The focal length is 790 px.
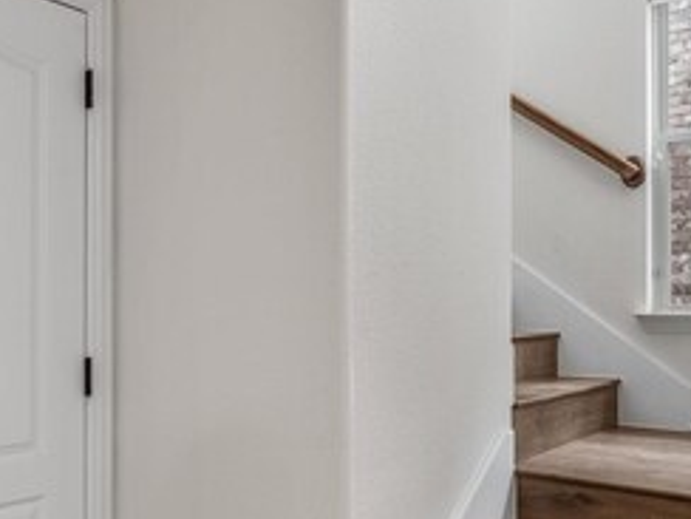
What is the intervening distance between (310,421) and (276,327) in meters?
0.23

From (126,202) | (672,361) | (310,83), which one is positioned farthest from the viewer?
(672,361)

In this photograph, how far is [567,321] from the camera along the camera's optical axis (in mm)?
3451

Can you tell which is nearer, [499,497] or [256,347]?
[256,347]

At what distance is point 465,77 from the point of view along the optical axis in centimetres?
220

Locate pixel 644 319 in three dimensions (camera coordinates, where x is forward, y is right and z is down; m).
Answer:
(3.29, 1.23, 0.25)

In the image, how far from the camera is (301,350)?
69.5 inches

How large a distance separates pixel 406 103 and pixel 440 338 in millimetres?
591

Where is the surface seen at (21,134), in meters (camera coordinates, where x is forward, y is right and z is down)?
(2.02, -0.83, -0.31)

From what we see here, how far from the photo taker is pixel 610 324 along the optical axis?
3.36 meters

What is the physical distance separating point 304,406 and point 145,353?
1.90 feet

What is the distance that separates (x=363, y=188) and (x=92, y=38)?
965 mm

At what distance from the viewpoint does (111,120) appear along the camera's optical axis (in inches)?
87.8

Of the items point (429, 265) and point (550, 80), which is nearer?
point (429, 265)

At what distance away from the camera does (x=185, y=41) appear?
2068mm

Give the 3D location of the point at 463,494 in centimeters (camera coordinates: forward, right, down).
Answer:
(207, 31, 63)

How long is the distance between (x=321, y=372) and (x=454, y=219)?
628 mm

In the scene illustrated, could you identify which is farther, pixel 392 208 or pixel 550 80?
pixel 550 80

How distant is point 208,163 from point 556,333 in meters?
1.98

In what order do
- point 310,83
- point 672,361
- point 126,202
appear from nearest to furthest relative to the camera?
point 310,83 < point 126,202 < point 672,361

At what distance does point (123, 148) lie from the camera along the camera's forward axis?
2212mm

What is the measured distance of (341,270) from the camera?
170cm

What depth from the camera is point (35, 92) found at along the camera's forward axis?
2.06 meters
